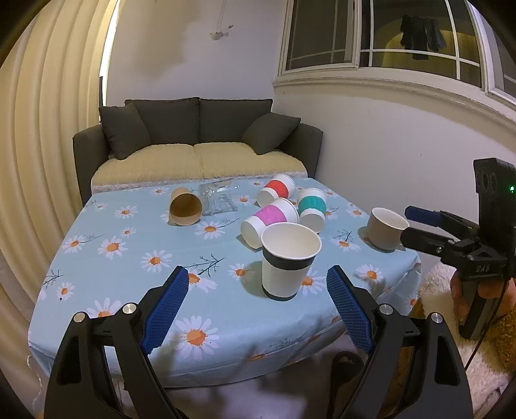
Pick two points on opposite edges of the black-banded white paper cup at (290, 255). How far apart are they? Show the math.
Physical span: about 10.3 cm
Edges: (290, 222), (292, 297)
Apparent span = sqrt((292 - 290)^2 + (297 - 222)^2) = 75 px
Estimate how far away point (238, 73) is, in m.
1.258
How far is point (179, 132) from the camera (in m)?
1.175
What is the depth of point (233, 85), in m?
1.300
